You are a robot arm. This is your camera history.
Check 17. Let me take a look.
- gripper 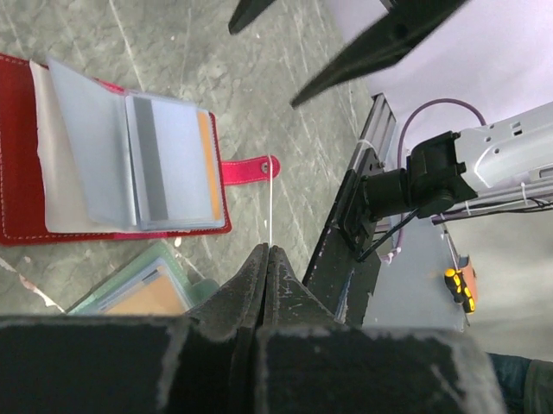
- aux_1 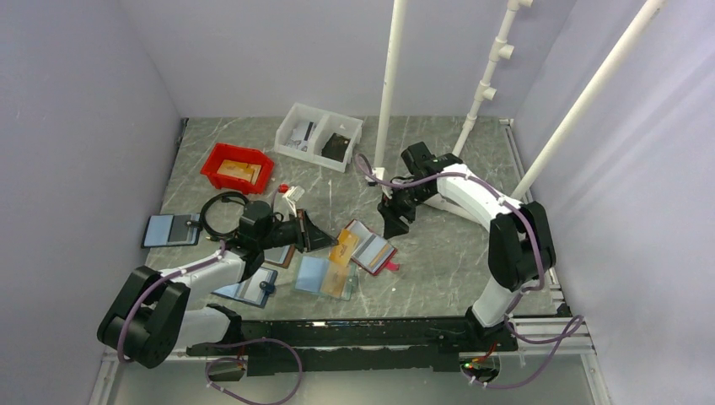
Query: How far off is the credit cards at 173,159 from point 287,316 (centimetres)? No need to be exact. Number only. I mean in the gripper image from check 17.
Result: 21
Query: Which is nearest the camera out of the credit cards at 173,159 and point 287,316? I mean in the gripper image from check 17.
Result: point 287,316
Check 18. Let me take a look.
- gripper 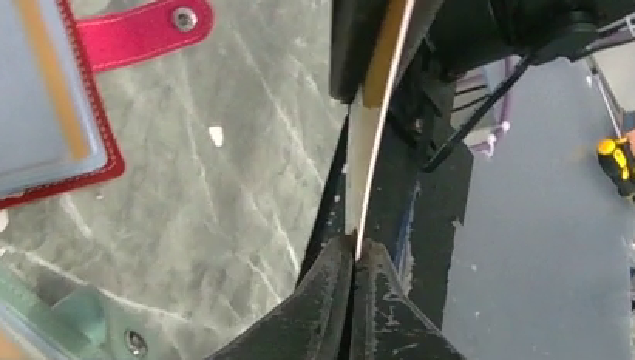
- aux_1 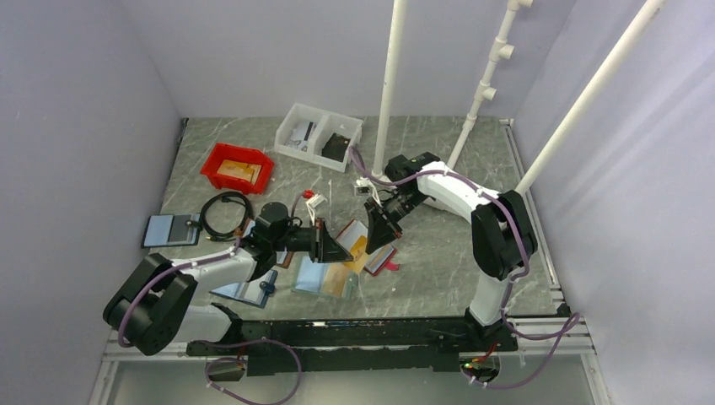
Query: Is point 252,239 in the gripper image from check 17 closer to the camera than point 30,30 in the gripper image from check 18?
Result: nope
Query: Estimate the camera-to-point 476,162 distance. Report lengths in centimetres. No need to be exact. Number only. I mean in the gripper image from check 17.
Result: 42
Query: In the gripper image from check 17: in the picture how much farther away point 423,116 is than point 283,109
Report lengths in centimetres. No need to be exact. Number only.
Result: 30
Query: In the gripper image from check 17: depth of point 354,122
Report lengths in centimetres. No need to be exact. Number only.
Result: 59
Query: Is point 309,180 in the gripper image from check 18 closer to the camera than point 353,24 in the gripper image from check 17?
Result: yep
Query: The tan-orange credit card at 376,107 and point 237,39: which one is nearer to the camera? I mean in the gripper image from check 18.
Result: tan-orange credit card at 376,107
